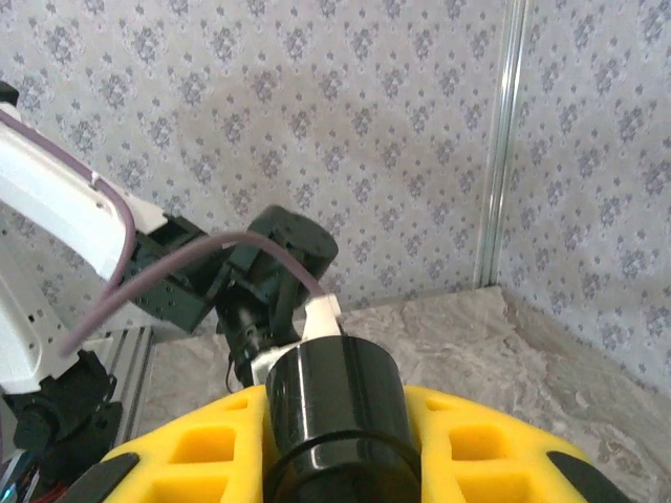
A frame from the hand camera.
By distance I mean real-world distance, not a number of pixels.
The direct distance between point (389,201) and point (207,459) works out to seven hundred eighty-five millimetres.
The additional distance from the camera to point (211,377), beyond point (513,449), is five hundred eighty millimetres.
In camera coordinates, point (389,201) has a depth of eight hundred thirty millimetres.
